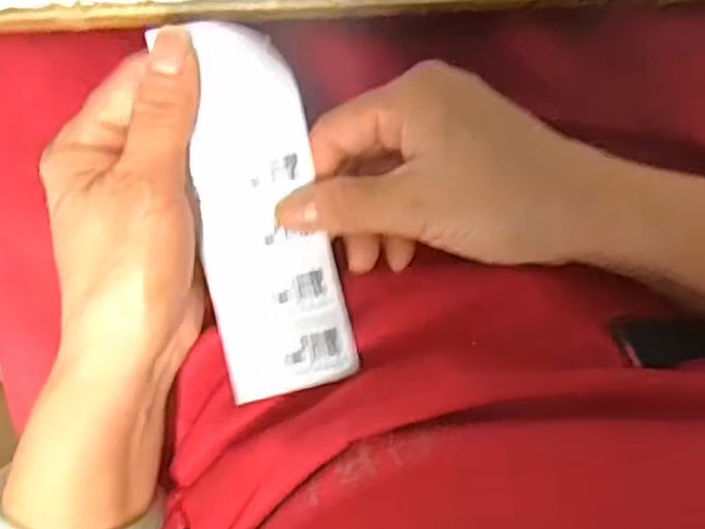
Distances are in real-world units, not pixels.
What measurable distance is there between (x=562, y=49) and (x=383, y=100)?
7.16 inches

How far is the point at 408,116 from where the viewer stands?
0.830ft

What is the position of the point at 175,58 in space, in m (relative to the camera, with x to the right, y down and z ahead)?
(-0.065, -0.076, 0.251)

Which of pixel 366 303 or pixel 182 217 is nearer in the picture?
pixel 182 217

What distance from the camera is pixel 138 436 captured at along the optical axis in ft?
0.881

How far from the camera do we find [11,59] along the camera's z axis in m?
0.373

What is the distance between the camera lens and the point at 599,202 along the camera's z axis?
23.3cm

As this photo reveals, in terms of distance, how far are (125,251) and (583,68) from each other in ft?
0.915

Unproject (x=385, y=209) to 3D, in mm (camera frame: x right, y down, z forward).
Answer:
(12, -21, 259)

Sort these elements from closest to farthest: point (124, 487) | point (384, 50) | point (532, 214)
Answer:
point (532, 214) → point (124, 487) → point (384, 50)

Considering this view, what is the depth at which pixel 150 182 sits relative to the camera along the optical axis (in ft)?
0.790

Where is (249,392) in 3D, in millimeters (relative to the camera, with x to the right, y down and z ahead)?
(-43, 53, 285)

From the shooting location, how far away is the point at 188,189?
0.265 metres

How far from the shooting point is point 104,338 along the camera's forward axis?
0.242 m

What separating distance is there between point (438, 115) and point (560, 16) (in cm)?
18.4

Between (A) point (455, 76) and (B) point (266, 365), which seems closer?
(A) point (455, 76)

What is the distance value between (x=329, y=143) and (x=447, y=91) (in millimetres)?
52

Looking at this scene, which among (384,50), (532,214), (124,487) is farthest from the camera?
(384,50)

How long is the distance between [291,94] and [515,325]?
0.126 metres

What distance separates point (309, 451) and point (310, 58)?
0.269 meters

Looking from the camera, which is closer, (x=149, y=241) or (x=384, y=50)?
(x=149, y=241)

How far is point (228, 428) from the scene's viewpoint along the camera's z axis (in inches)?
11.81

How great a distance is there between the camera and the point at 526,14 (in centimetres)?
39.4
